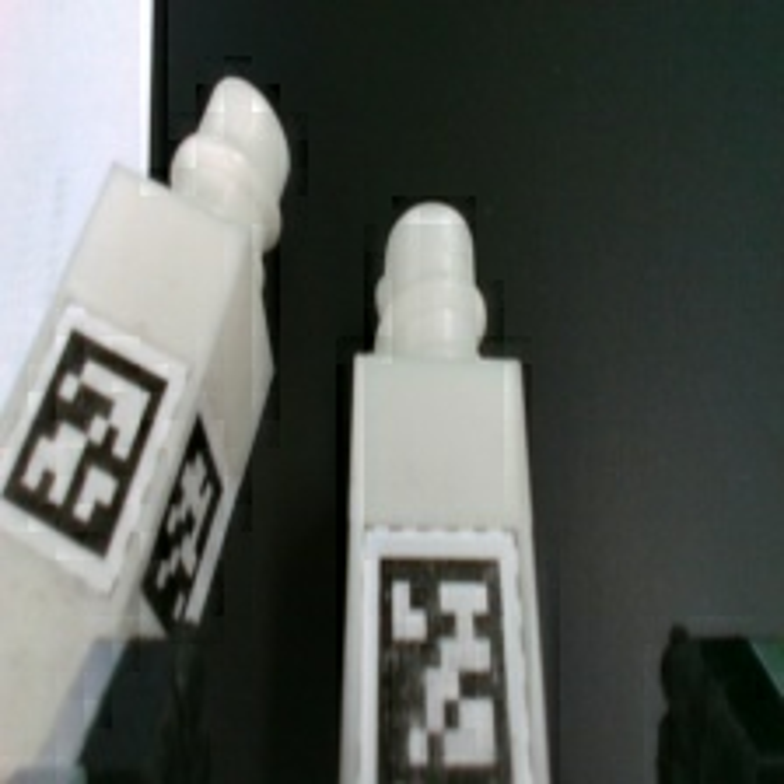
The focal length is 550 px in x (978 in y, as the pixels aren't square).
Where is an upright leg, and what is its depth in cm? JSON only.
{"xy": [439, 526], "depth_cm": 9.2}
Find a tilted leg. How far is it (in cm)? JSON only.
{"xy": [141, 386], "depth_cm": 9.6}
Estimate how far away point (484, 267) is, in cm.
14.5
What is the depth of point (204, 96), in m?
0.16
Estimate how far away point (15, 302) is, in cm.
13.5
